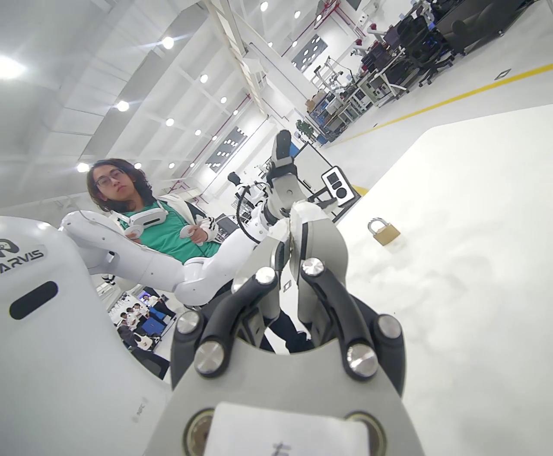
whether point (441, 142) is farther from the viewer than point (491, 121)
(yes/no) yes
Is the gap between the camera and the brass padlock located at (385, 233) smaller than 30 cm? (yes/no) no
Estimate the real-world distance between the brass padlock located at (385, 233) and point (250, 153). ~587.6 cm
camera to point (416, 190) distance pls ~47.6 cm
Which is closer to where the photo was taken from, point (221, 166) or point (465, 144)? point (465, 144)
